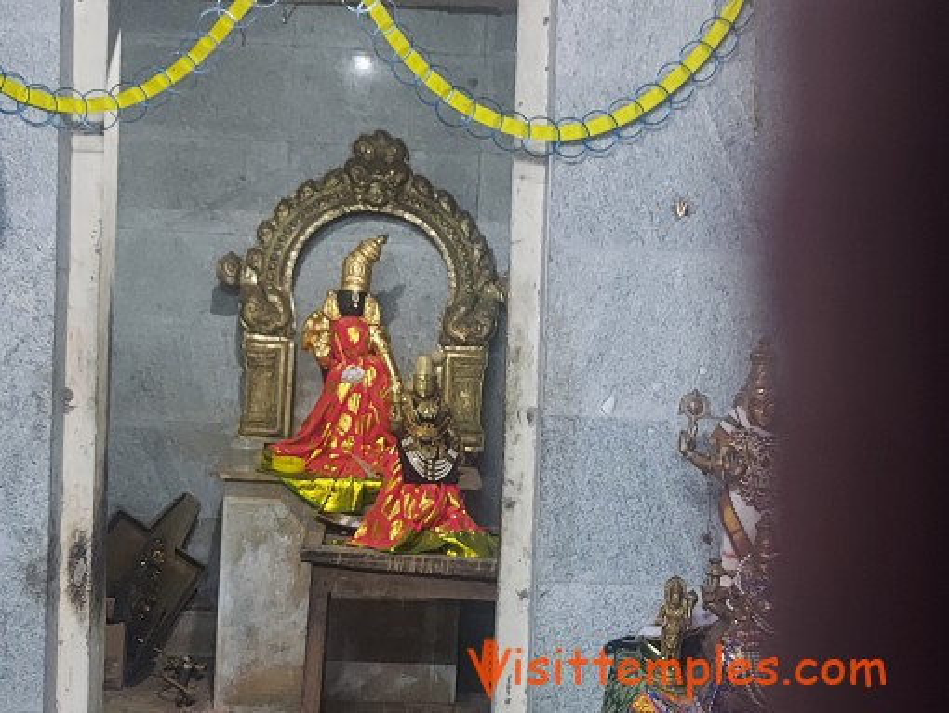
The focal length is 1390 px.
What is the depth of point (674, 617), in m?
2.734
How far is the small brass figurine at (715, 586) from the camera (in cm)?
262.1
